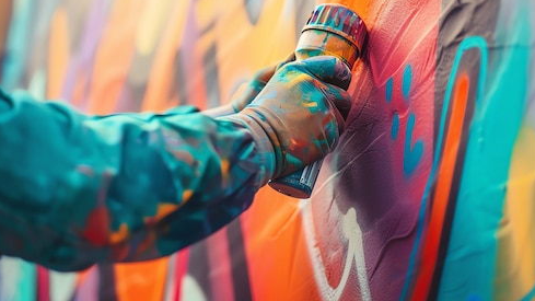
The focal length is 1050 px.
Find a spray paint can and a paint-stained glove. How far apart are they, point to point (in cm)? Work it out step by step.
Spray paint can: at (327, 43), depth ≈ 104.0 cm
Paint-stained glove: at (301, 111), depth ≈ 95.3 cm
Offset in the image plane ≈ 7.4 cm
Depth offset = 104.0 − 95.3 = 8.7 cm
Distance = √(offset in the image plane² + depth offset²) = √(7.4² + 8.7²) = 11.4 cm
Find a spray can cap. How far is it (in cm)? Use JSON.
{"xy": [338, 23], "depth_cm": 105.1}
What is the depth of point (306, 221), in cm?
114.9
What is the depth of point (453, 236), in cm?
96.4
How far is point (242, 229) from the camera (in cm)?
126.0
